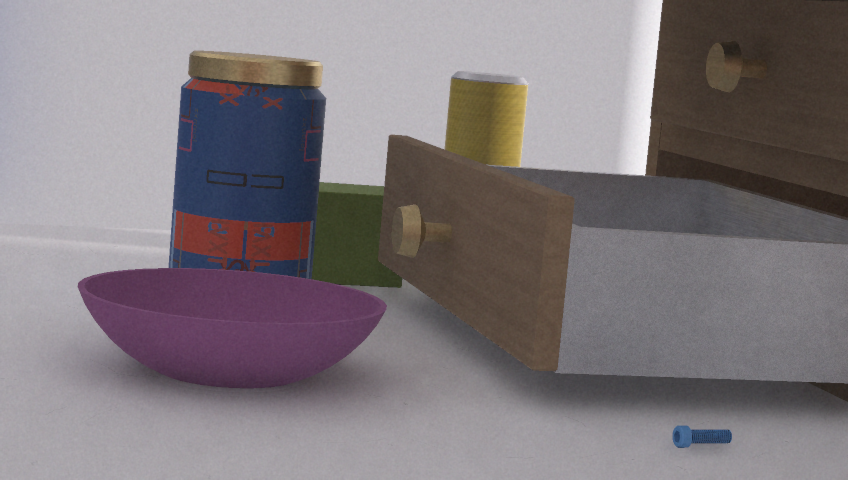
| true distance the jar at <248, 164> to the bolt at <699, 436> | 32 cm |
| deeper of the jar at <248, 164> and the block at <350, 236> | The block |
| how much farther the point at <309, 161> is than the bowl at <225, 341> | 22 cm |
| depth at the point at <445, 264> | 91 cm |
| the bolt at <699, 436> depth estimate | 72 cm |
